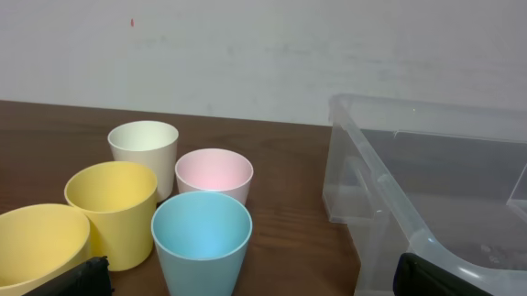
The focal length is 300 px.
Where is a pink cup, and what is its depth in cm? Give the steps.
Location: (213, 169)
Opposite edges: (176, 166), (250, 179)
Size in pixels = √((250 - 176)² + (179 - 166)²) = 75 px
Physical size ≈ 8.4 cm
Distance = focal length × physical size / size in pixels = 300 × 8.4 / 75 = 33.6 cm
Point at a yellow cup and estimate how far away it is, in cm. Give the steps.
Location: (111, 188)
Opposite edges: (110, 161), (110, 270)
Size in pixels = 270 - 161 = 109 px
Physical size ≈ 10.8 cm
Distance = focal length × physical size / size in pixels = 300 × 10.8 / 109 = 29.7 cm
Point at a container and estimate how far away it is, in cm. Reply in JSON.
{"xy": [431, 191], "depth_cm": 41.9}
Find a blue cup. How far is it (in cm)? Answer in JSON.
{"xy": [203, 223], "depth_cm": 27.8}
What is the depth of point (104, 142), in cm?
48.6
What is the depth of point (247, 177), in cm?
34.0
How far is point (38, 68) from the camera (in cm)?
56.0
